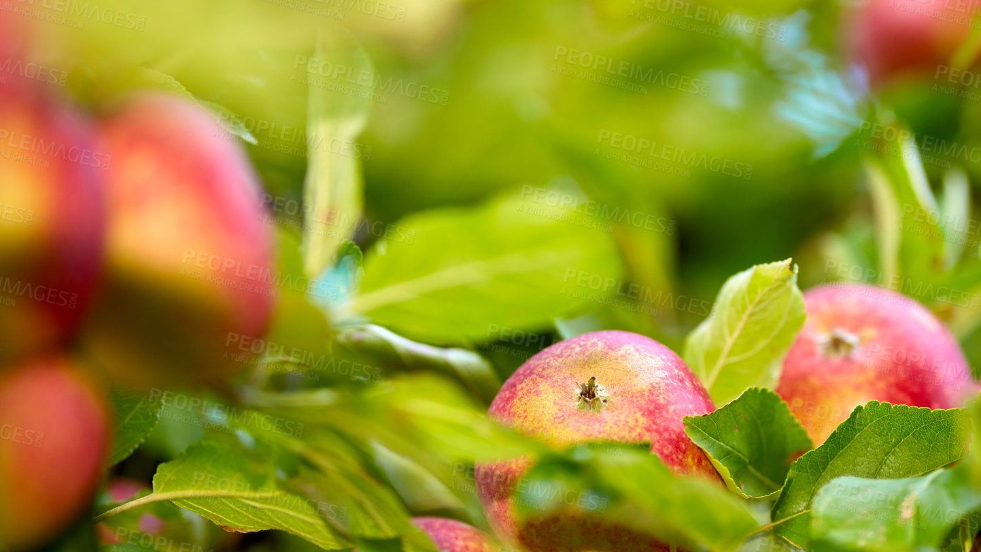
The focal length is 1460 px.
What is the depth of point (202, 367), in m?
0.37
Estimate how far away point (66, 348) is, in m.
0.36
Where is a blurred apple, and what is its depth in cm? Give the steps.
Location: (179, 247)
Endpoints: (176, 99), (183, 382)
Apparent size = √((183 - 176)² + (382 - 99)²) = 283 px
True size ≈ 6.9 cm
Depth = focal length × true size / apparent size = 1460 × 6.9 / 283 = 35.6 cm
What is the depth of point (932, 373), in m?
0.51
